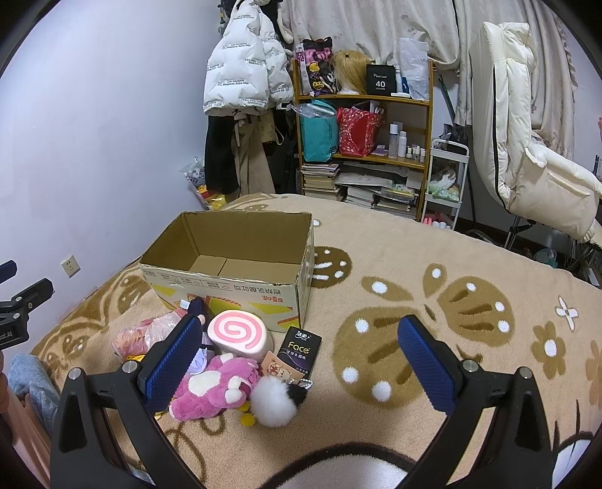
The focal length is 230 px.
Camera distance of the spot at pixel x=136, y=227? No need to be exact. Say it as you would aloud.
Forty-two inches
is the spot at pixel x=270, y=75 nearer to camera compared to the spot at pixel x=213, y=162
Yes
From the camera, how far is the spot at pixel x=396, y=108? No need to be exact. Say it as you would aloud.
Forty-one inches
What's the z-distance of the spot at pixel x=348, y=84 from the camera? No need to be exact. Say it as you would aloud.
Thirty-seven inches
